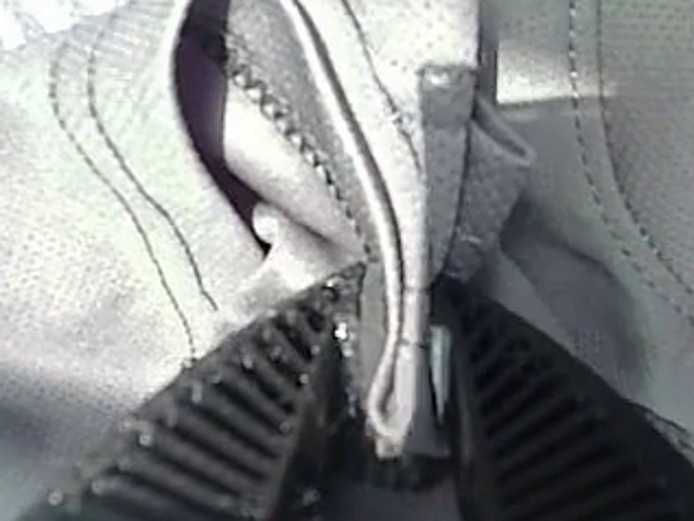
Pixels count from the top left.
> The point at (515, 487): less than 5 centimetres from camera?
No.
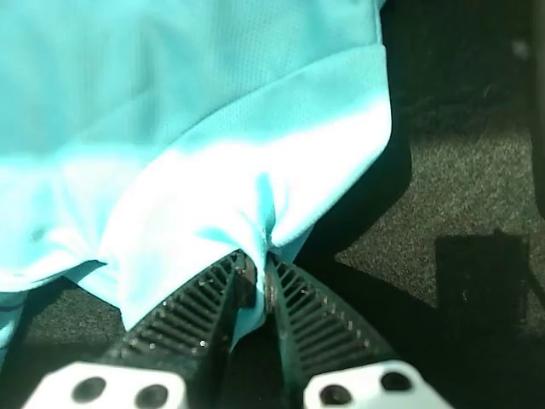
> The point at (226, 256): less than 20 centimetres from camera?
Yes.
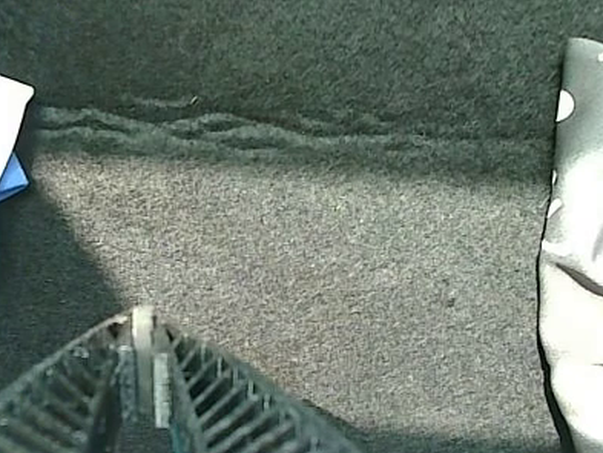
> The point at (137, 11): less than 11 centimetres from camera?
No.
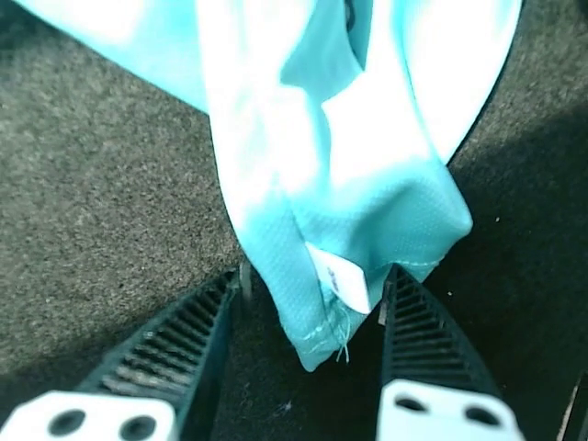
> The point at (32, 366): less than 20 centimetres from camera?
Yes.
